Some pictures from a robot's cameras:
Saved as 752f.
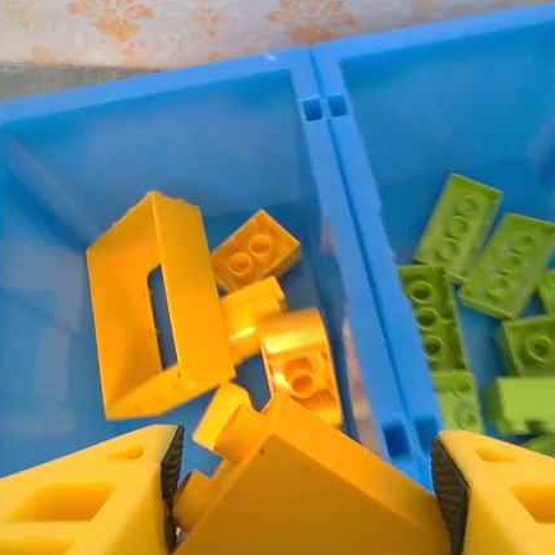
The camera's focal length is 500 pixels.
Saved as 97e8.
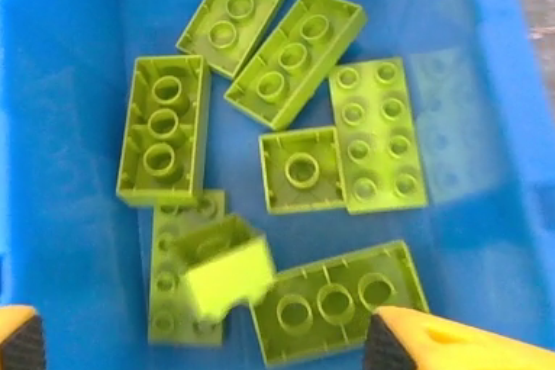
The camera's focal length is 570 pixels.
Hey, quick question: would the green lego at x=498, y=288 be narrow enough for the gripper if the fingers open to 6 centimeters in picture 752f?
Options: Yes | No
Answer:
Yes
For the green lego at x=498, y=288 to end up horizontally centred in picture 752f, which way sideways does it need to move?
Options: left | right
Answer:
left
